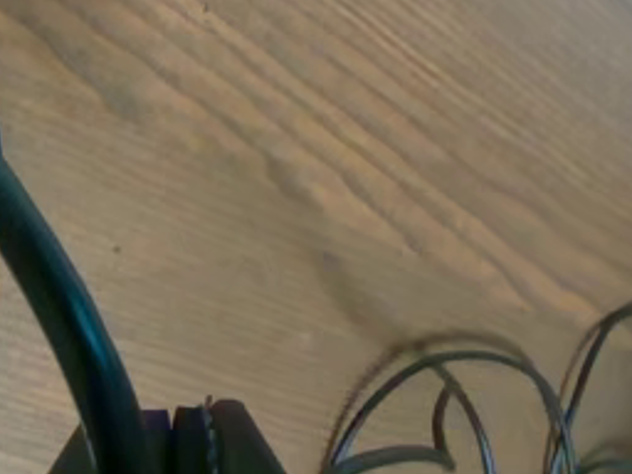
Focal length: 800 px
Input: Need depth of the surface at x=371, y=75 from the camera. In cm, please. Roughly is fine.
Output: Depth: 37cm.
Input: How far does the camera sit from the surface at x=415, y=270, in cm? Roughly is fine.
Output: The depth is 41cm.
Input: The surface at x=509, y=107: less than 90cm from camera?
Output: yes
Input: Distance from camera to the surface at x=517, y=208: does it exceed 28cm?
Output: yes
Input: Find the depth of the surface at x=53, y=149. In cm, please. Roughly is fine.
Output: I'd estimate 27cm.
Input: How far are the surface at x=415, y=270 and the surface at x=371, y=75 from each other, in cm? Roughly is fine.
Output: Around 10cm.
